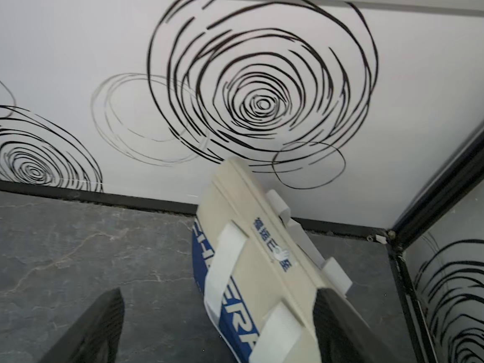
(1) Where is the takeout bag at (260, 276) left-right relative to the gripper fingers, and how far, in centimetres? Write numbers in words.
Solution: Right by four centimetres.
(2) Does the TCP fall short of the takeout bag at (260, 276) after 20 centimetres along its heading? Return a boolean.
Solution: False
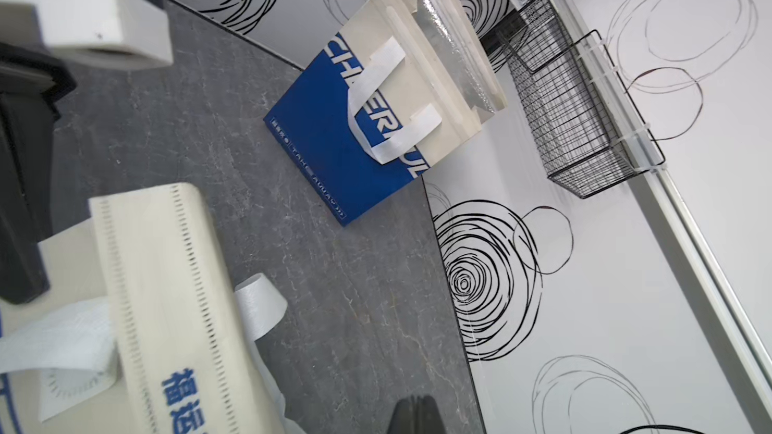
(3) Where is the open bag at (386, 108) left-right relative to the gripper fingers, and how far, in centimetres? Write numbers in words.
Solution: Left by four centimetres.
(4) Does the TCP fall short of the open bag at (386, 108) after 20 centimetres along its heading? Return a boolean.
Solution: True
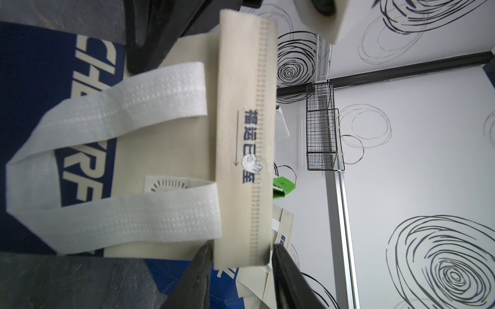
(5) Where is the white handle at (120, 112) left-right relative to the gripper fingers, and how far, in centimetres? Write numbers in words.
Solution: Left by six centimetres.
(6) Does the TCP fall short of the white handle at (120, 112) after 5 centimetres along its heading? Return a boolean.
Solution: False
